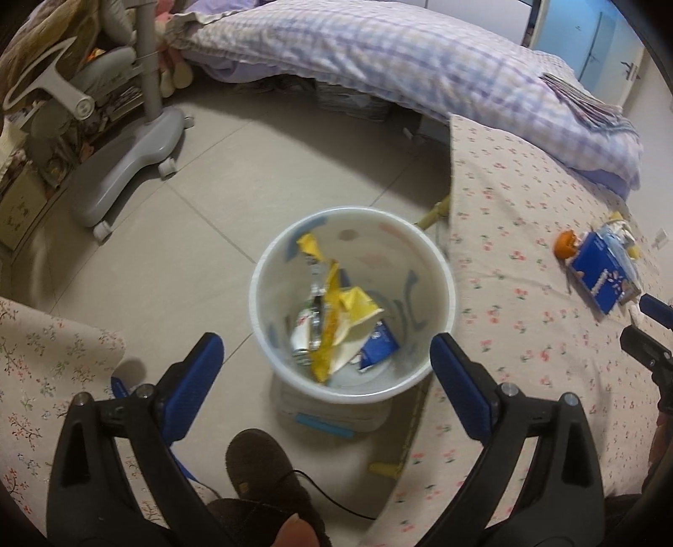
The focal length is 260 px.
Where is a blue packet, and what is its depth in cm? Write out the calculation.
Location: (378, 344)
Edges: (359, 364), (391, 333)
Size in the image = sqrt((391 - 359)^2 + (364 - 333)^2) = 45 px
True size ≈ 6.3 cm
Depth = focal length * true size / size in the image = 260 * 6.3 / 45 = 36.4 cm
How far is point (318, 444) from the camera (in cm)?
40.2
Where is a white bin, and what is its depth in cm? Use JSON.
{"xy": [442, 269], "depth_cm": 22.3}
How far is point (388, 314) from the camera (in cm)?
38.1
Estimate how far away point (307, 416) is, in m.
0.32
